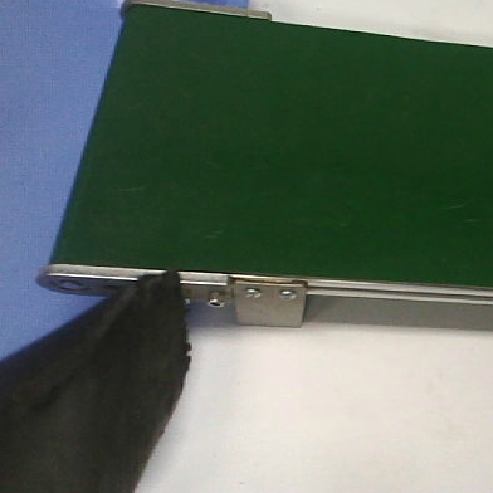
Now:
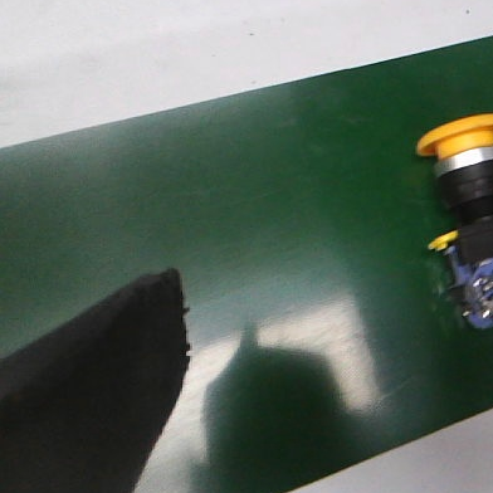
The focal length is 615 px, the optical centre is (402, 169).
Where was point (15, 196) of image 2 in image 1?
out of view
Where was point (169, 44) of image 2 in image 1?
out of view
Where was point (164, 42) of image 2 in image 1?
out of view
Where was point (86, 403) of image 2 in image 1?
on the gripper
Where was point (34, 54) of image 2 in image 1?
[473, 24]
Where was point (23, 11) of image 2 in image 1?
out of view
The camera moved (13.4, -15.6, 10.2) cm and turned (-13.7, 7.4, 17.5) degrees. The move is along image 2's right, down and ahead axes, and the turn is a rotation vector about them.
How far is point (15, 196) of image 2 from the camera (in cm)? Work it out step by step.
Match in image 1: out of view, so can't triangulate
Depth by eye ≈ 23.5 cm
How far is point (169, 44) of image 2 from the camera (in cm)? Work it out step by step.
Match in image 1: out of view, so can't triangulate
Depth by eye ≈ 33.1 cm
